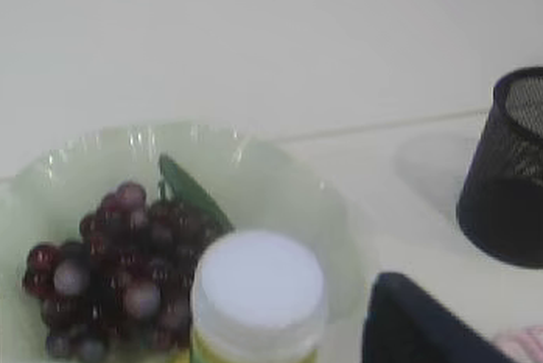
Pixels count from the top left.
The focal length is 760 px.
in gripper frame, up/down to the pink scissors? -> 0.203 m down.
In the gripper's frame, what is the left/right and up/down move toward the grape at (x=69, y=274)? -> 0.052 m to the left; 0.135 m down.
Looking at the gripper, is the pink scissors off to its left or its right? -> Right.
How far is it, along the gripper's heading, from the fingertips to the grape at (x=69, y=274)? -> ~0.229 m.
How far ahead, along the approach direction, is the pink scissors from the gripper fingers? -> ~0.266 m.
